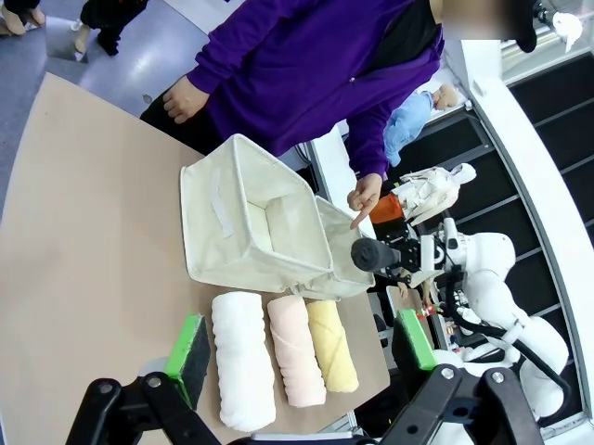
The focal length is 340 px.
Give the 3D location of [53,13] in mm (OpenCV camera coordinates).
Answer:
(-1416, -1253, 1269)

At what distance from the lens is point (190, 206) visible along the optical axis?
0.550m

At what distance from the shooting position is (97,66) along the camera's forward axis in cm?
154.3

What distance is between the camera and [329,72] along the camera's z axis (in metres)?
0.611

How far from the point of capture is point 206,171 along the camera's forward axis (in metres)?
0.558

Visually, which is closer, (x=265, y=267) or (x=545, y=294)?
(x=265, y=267)

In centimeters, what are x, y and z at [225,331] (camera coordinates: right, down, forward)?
(-10.3, 15.2, 46.9)

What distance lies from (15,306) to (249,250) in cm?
32.0

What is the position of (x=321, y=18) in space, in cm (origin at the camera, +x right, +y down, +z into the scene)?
(4.6, -38.3, 52.7)

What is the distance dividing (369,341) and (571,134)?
4501 millimetres

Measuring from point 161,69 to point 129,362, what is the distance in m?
2.302

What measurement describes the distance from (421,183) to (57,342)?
315.5 centimetres

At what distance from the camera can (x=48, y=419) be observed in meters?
0.230

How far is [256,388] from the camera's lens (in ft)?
1.415

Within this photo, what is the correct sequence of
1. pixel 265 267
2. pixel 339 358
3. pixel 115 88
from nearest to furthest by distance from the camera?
pixel 265 267, pixel 339 358, pixel 115 88

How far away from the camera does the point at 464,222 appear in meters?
4.157

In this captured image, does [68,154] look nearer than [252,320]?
Yes

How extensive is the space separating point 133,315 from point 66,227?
0.142 metres

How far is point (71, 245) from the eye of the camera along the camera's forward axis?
13.61 inches

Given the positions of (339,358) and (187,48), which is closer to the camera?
(339,358)

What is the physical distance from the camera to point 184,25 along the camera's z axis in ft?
8.497

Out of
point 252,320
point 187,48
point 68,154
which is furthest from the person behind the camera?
point 187,48

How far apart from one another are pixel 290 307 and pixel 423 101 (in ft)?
6.211
